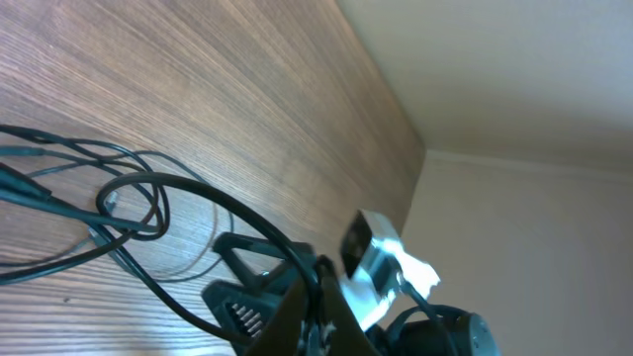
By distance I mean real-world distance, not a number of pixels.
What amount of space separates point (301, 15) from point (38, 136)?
0.39 m

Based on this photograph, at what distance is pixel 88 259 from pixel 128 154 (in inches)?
4.56

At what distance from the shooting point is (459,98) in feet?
2.38

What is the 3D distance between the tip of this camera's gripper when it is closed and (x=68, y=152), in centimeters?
31.9

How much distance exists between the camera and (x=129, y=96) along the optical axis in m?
0.34

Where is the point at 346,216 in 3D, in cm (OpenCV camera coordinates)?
(6.5, 8.2, 71.1)

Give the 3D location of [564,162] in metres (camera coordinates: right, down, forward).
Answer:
(0.631, -0.042, 0.810)

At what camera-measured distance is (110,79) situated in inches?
12.57

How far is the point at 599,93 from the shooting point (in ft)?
1.86

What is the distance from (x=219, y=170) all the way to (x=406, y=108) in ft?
1.88

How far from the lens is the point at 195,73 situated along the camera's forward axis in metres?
0.39

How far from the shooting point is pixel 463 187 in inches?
36.96

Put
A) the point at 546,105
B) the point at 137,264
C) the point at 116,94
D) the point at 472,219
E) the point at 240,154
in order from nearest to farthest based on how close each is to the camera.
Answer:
the point at 116,94
the point at 137,264
the point at 240,154
the point at 546,105
the point at 472,219

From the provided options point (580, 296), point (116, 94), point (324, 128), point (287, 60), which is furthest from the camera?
point (580, 296)

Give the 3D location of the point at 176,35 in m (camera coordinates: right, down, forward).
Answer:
(-0.160, -0.164, 0.363)

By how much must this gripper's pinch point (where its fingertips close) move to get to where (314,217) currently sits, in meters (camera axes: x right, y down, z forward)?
(-0.005, 0.040, 0.525)

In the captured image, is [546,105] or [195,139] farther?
[546,105]

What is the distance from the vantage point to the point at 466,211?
91.1cm

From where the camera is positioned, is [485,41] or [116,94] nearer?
[116,94]

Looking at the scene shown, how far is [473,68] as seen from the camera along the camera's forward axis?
622 mm

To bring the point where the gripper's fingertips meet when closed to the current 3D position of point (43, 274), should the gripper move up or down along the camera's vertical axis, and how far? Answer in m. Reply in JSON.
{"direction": "down", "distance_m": 0.057}

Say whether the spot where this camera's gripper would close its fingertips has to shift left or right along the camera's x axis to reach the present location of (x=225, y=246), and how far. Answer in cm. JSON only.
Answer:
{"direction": "left", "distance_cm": 6.8}

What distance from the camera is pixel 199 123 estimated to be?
402 mm

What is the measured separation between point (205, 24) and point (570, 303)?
922mm

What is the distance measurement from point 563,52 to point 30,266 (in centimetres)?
75.7

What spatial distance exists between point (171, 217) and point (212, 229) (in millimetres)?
65
